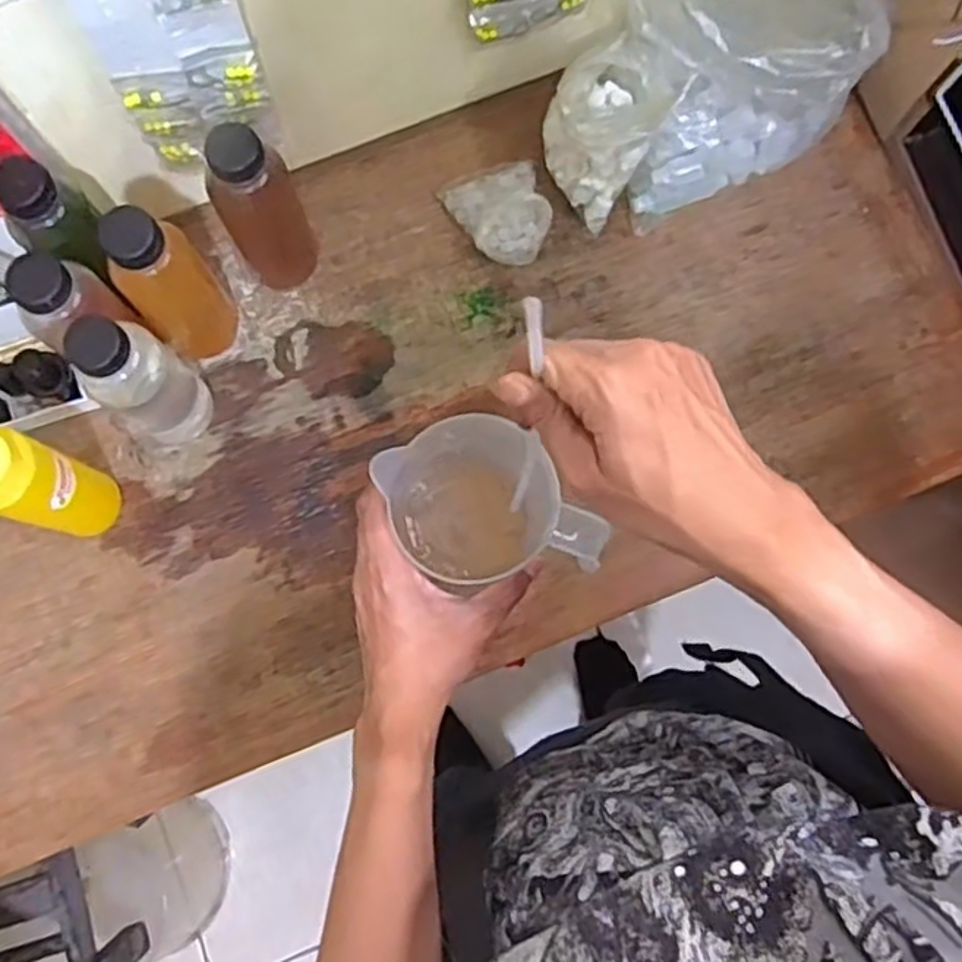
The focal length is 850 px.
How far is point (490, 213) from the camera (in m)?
0.76
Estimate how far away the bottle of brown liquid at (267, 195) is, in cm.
69.4
